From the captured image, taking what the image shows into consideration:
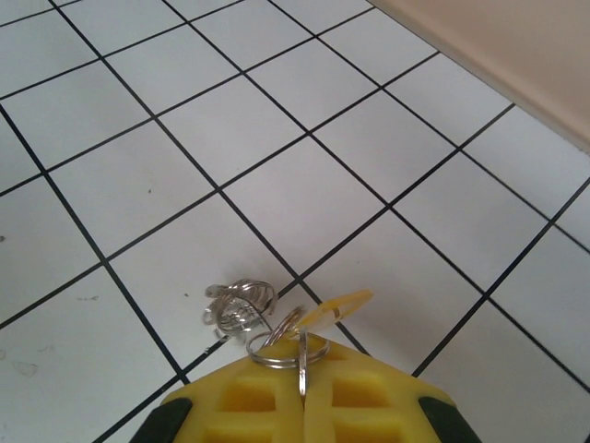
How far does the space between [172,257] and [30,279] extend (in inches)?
3.80

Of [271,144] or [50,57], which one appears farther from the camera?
[50,57]

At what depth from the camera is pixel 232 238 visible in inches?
10.93

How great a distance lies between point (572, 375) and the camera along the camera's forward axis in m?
0.249

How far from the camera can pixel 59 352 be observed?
0.230 m

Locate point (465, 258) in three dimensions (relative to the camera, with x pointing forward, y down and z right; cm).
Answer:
(28.5, 2.6, 13.4)

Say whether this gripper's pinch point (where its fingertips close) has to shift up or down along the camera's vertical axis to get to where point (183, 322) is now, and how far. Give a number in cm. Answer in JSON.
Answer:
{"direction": "down", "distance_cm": 3.1}

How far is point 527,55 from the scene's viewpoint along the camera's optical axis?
38.1cm

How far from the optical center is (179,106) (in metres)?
0.337

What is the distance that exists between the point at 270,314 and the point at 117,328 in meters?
0.102

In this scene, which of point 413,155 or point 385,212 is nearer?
point 385,212

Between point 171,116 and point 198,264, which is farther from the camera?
point 171,116

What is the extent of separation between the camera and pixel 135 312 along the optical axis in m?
0.246

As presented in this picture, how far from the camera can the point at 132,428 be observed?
21.4 centimetres

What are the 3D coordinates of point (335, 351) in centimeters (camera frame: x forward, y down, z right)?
(8.2, 2.8, 0.9)

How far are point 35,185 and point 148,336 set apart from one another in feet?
0.521

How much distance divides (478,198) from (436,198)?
0.126ft

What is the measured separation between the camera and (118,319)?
243 millimetres

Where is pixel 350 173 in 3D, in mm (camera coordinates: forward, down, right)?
(316, -45, 49)

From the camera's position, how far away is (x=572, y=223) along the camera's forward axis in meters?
0.308

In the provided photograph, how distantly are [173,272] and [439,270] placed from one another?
0.198 meters

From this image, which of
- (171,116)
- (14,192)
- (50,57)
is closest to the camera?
(14,192)

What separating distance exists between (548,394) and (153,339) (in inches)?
10.45

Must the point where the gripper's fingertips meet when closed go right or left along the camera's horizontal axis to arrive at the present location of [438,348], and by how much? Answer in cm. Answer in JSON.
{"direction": "right", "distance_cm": 9.7}

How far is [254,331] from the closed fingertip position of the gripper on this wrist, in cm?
15.8

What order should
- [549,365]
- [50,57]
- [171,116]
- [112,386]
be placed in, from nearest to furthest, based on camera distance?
[112,386], [549,365], [171,116], [50,57]

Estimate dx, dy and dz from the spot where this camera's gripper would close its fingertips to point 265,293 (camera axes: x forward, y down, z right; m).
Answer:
(0.164, 0.013, -0.022)
